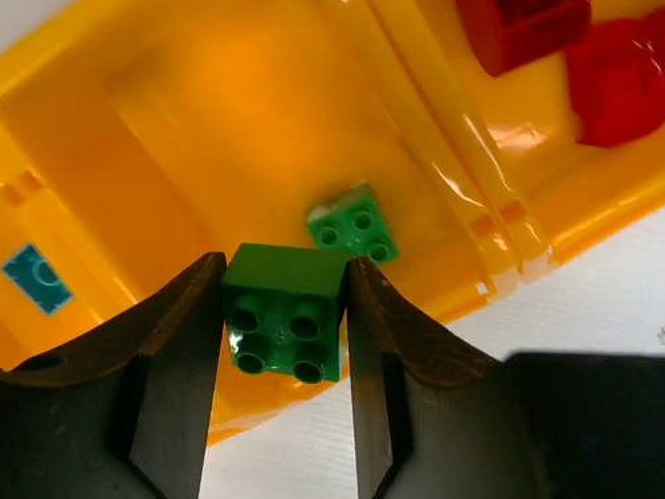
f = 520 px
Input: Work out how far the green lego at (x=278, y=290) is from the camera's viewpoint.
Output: about 12.4 cm
